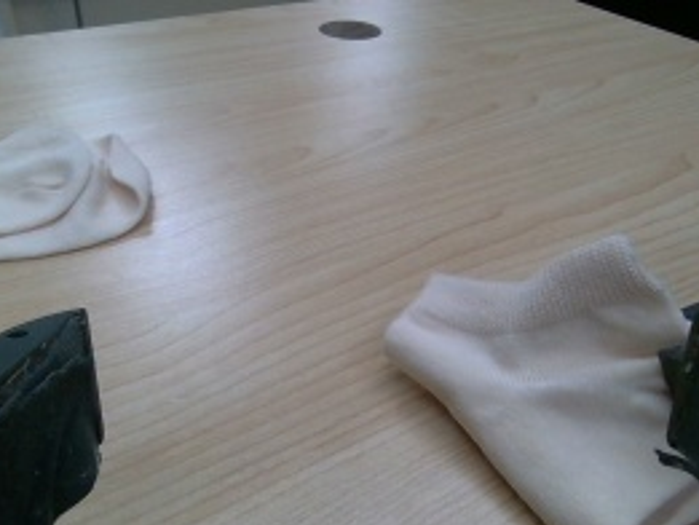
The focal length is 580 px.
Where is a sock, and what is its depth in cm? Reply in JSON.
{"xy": [531, 352], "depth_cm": 16.7}
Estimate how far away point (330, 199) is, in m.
0.268
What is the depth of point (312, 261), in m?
0.233
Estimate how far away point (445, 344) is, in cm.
17.7
